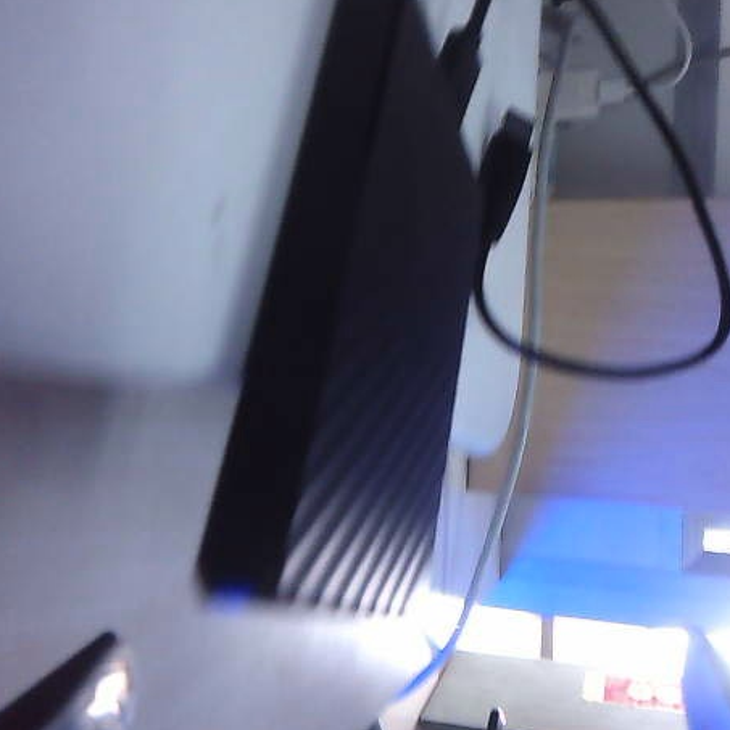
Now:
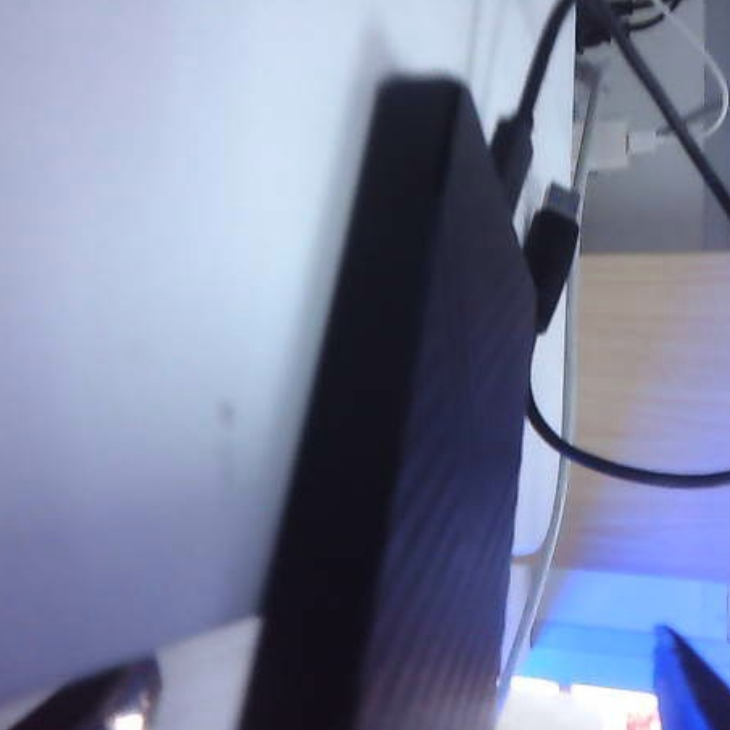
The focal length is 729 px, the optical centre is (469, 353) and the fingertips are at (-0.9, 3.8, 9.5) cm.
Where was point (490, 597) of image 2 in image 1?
[431, 440]
